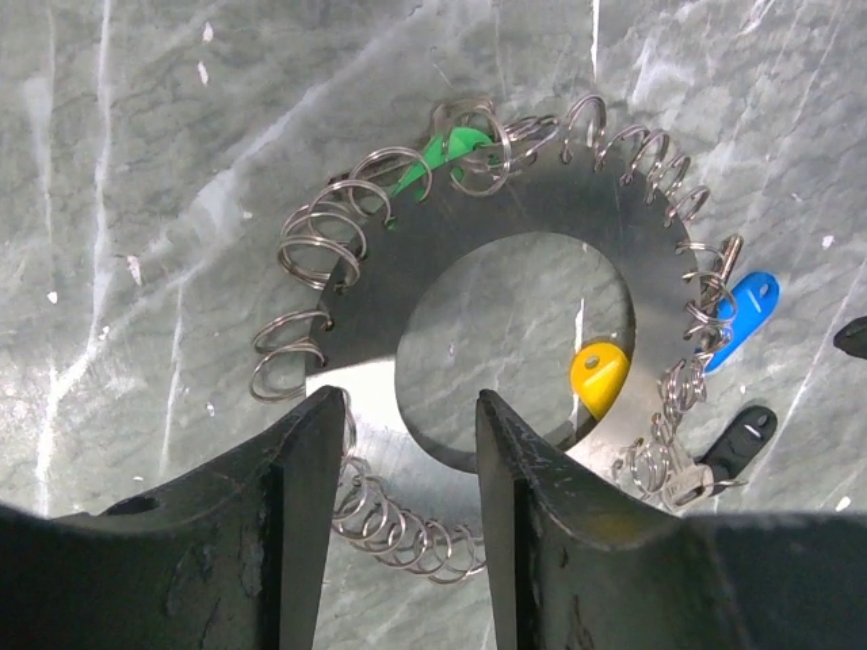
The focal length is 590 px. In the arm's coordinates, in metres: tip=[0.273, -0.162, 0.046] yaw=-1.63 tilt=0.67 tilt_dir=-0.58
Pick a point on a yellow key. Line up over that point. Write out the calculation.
Yellow key: pixel (599, 369)
Where the gripper would land: (374, 356)
Offset right in the image ~ 0.084 m
Offset up in the image ~ -0.016 m
Image right, in the arm's axes = (cos(yaw), sin(yaw)) = (cos(-1.63), sin(-1.63)) = (-0.059, -0.998)
Image up, in the arm's axes = (-sin(yaw), cos(yaw)) = (0.998, -0.059)
Move = offset right * image right + offset up * image up = 0.084 * (-0.059, -0.998) + (-0.016) * (0.998, -0.059) = (-0.021, -0.083) m
Target = tip + move = (0.273, -0.162) + (-0.021, -0.083) = (0.252, -0.245) m
Distance to move = sqrt((-0.021)**2 + (-0.083)**2) = 0.086 m
Lined up before moving (within 0.02 m)? 0.086 >= 0.02, so no
